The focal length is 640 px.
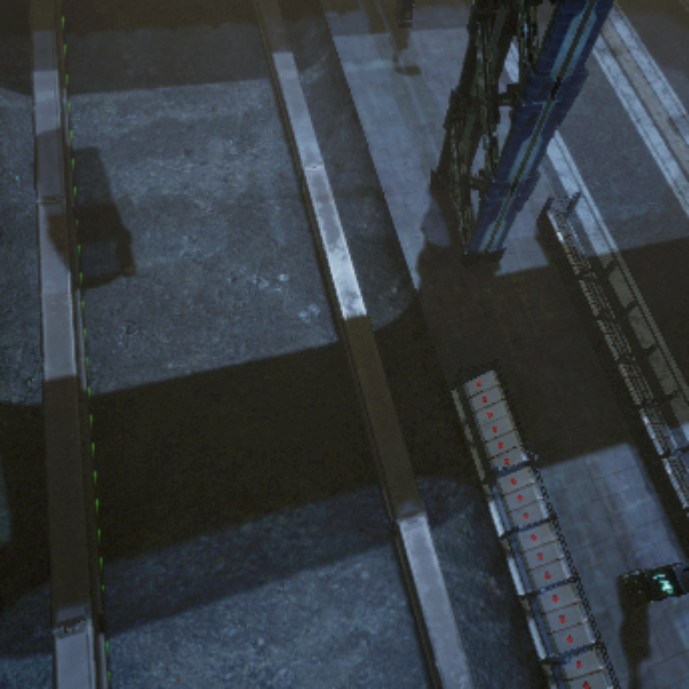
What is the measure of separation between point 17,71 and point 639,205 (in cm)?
1885

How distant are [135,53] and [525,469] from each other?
17.3m

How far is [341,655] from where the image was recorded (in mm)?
14151

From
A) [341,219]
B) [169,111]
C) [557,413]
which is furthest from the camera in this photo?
[169,111]

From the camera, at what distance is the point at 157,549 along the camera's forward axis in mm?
14960

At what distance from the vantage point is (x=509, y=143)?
484 inches

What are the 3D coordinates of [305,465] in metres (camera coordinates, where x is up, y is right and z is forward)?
(-2.72, -0.76, 15.69)

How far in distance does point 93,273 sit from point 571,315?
12371 millimetres

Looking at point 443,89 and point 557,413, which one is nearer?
point 557,413

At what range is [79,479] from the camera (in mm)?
14787

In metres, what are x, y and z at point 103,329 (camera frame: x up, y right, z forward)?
(0.50, -5.69, 16.94)

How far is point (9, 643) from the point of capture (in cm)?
1396

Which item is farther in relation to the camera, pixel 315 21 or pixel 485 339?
pixel 315 21

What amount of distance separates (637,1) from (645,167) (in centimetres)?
848

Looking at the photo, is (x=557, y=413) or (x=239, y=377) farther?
(x=239, y=377)

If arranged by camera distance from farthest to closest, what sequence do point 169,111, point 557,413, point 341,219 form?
point 169,111
point 341,219
point 557,413

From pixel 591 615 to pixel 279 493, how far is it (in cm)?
713

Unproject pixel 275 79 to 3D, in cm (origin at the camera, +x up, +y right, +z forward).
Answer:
(854, -211, 2033)

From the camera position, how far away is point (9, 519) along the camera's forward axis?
14.8m

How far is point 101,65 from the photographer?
20475mm

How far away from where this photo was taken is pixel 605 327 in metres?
15.3

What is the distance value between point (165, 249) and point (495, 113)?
9.60 m

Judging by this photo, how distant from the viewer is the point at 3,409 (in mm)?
15701
